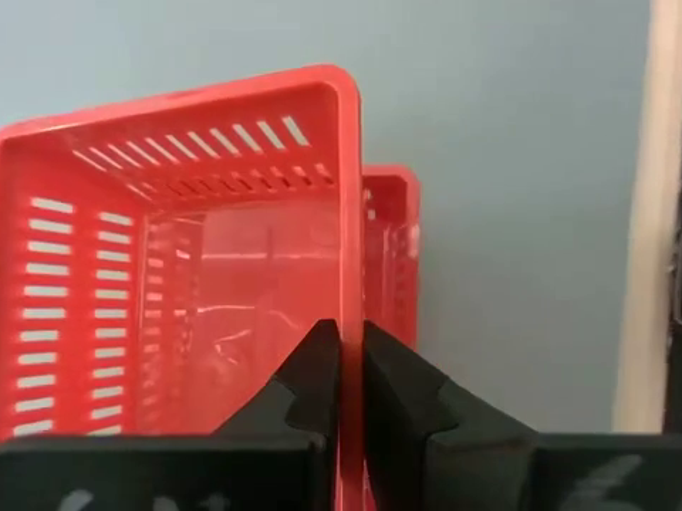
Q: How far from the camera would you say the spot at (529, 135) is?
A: The camera is separated from the spot at (529, 135) by 0.234 metres.
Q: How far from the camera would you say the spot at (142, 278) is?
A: The camera is separated from the spot at (142, 278) by 0.170 metres.
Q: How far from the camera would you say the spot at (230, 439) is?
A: The camera is separated from the spot at (230, 439) by 0.035 metres.
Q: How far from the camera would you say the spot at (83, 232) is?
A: The camera is separated from the spot at (83, 232) by 0.152 metres.
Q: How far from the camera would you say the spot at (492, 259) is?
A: The camera is separated from the spot at (492, 259) by 0.233 metres.
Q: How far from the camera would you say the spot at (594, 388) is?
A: The camera is separated from the spot at (594, 388) by 0.225 metres.
